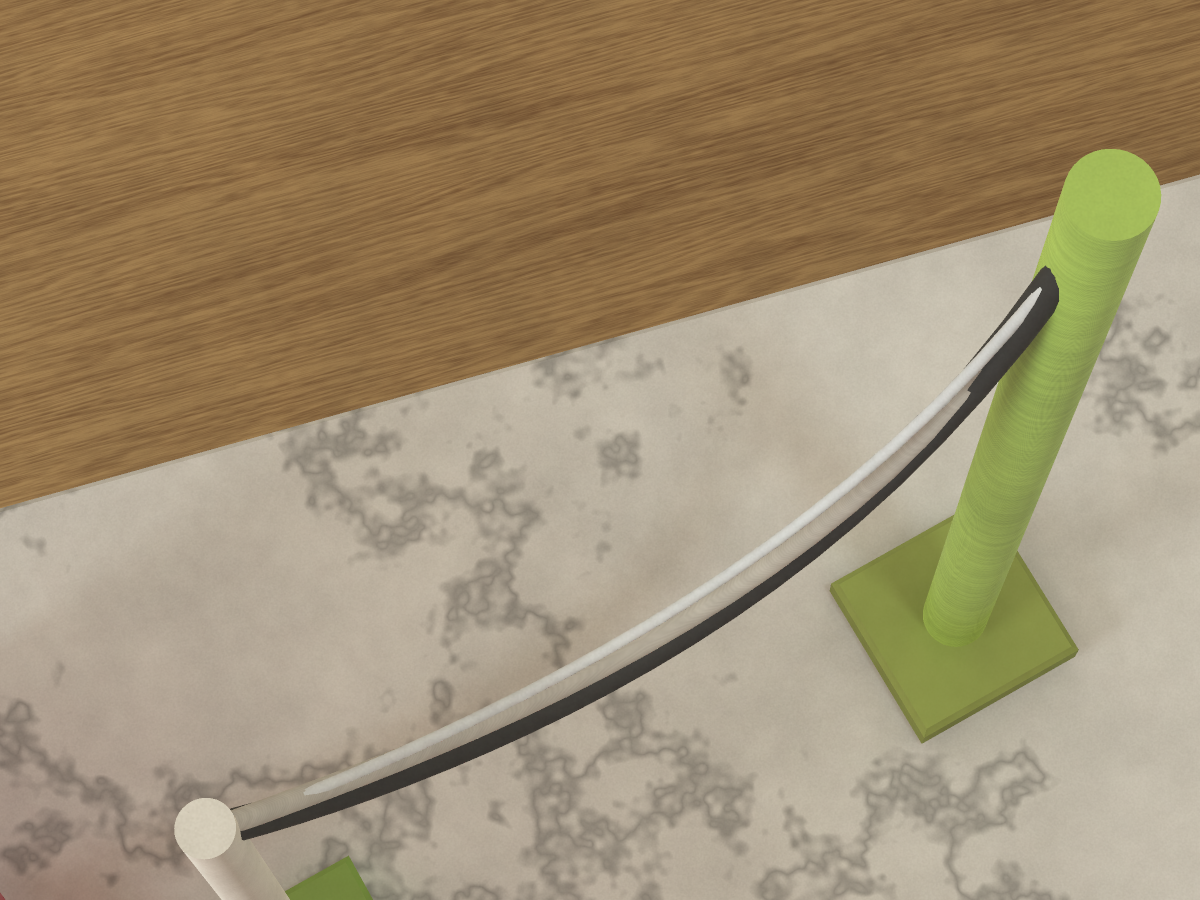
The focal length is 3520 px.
- nearer the camera? the spot at (1053, 439) or the spot at (1078, 429)
- the spot at (1053, 439)
- Which is farther out, the spot at (1159, 830) or the spot at (530, 125)?
- the spot at (530, 125)
- I'd like the distance from the camera to the spot at (1040, 213). [cm] A rough figure will do.
- approximately 211 cm
- Does the gap between the lens and the spot at (891, 600) exceed 300 cm?
- no
- Would you say the spot at (895, 579) lies more than 200 cm from where the camera is?
- no
